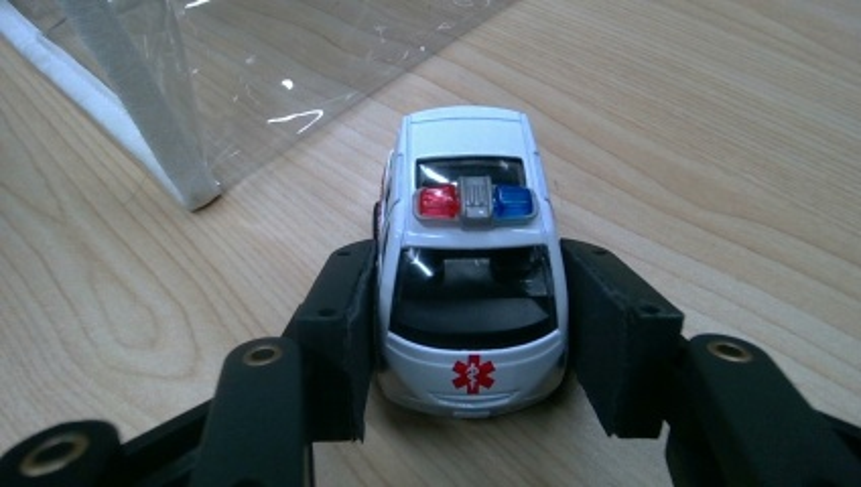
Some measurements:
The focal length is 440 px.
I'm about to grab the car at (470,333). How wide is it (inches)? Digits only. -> 1.3
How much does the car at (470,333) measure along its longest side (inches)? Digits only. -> 2.5
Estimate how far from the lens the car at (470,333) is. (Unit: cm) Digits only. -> 7.6
